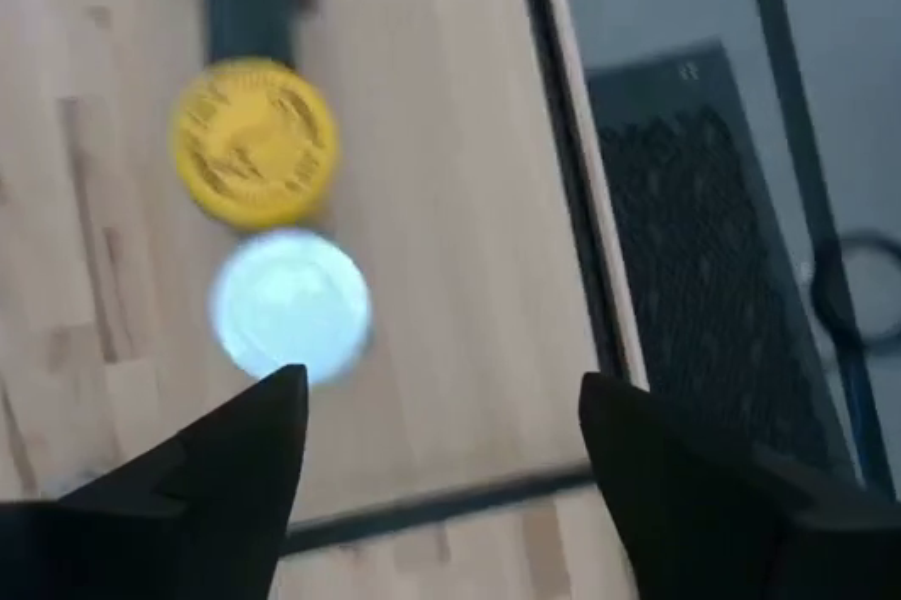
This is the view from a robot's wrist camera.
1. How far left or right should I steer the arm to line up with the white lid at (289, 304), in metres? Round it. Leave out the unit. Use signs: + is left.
+0.04
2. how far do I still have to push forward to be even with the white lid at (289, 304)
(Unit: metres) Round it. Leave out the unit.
0.05
